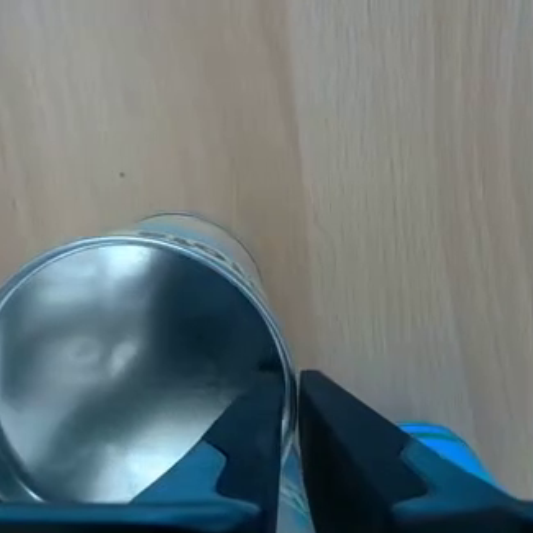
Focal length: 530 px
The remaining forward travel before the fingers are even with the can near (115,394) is 1.4 centimetres.
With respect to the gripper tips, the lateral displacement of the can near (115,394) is 3.8 centimetres left.
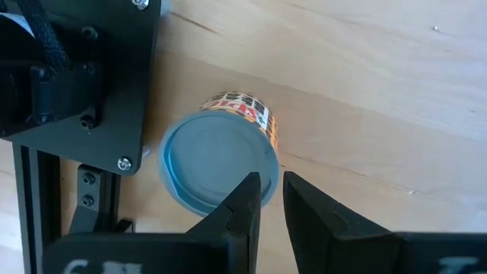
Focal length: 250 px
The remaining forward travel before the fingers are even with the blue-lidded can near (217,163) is 2.3 centimetres.
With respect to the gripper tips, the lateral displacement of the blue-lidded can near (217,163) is 2.5 centimetres left.
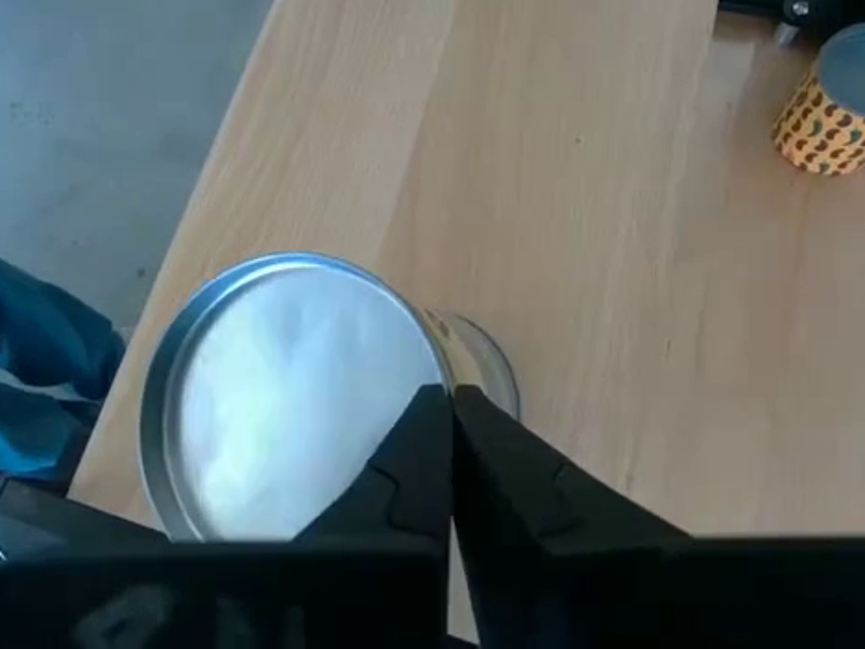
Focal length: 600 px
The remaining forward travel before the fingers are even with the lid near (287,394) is 1.6 centimetres.
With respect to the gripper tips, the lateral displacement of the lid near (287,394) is 3.3 centimetres left.
